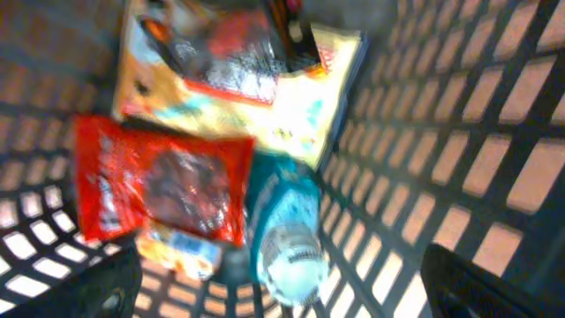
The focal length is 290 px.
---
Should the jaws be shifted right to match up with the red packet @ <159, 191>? no
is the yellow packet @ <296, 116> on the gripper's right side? yes
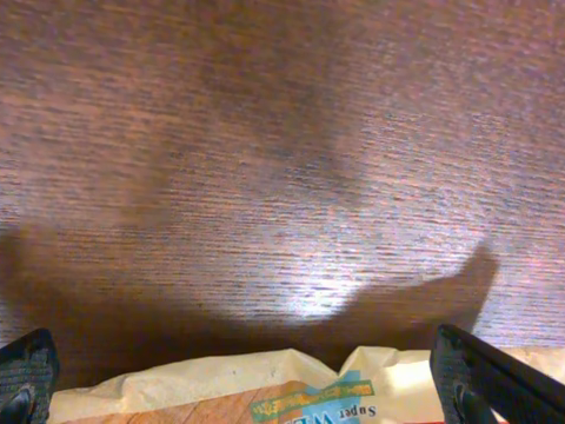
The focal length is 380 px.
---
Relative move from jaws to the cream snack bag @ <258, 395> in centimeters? 0.4 cm right / 2.9 cm down / 1.0 cm forward
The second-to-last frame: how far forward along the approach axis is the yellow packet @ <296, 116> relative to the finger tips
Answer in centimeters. 18.8 cm
